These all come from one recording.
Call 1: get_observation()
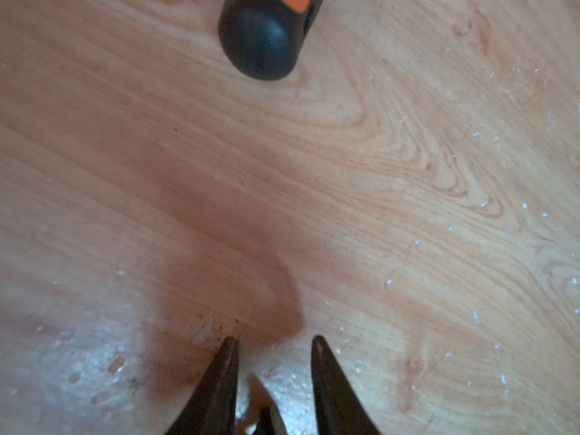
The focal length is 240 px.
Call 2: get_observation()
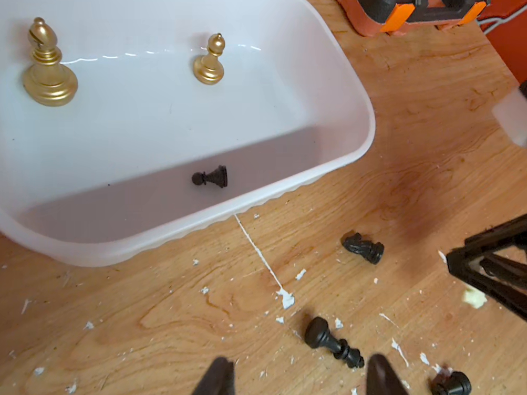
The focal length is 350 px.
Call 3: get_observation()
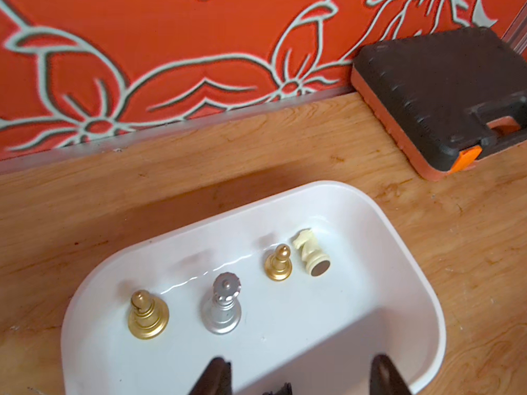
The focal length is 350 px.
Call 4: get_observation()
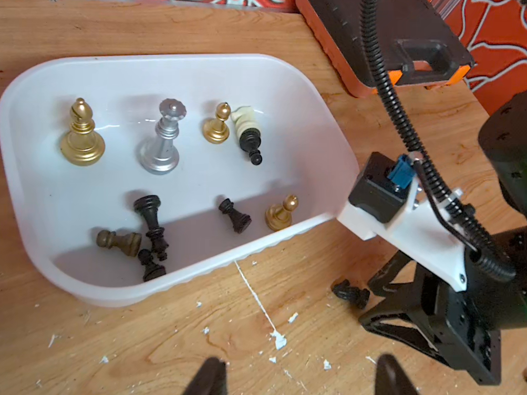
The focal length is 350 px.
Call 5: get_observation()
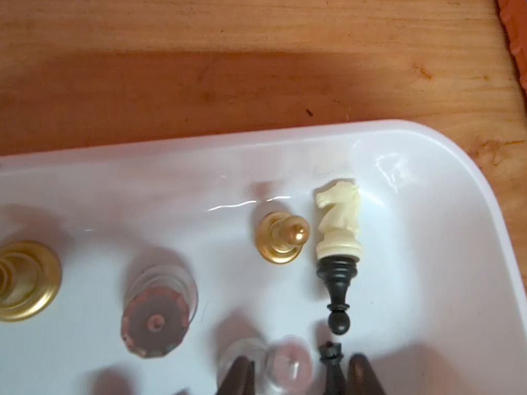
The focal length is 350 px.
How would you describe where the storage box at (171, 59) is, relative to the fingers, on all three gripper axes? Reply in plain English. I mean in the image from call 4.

About 10.2 cm to the left, 3.6 cm up and 22.8 cm forward.

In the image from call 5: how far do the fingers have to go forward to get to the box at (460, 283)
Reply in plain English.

7.2 cm more.

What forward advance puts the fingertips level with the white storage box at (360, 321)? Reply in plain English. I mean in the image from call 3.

That'd be 16.1 cm.

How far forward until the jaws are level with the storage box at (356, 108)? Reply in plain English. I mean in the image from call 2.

21.1 cm.

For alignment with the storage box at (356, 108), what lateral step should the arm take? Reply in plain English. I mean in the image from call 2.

It comes to 4.6 cm to the right.

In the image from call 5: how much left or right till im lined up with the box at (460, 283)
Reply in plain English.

Just about 8.0 cm to the right.

